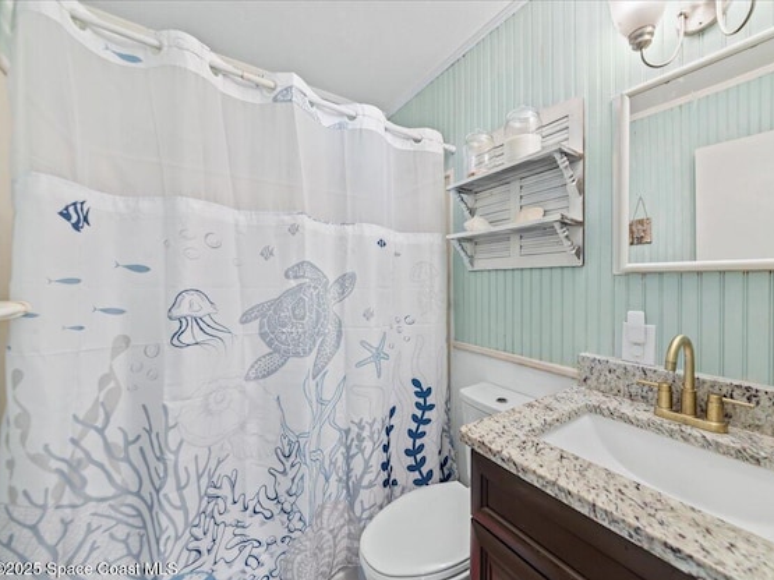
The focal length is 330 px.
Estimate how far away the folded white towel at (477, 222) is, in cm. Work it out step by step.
Edge pixels: (464, 228), (490, 223)
True size ≈ 11.4 cm
Size in pixels = √((490 - 464)² + (228 - 223)²) = 26 px
Depth = focal length · true size / size in pixels = 330 · 11.4 / 26 = 144.7 cm
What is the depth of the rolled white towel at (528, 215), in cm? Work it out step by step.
Edge pixels: (517, 215), (544, 212)
True size ≈ 10.4 cm
Size in pixels = √((544 - 517)² + (215 - 212)²) = 27 px
Depth = focal length · true size / size in pixels = 330 · 10.4 / 27 = 127.1 cm
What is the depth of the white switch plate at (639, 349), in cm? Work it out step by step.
Edge pixels: (645, 324), (645, 365)
True size ≈ 12.2 cm
Size in pixels = 365 - 324 = 41 px
Depth = focal length · true size / size in pixels = 330 · 12.2 / 41 = 98.2 cm
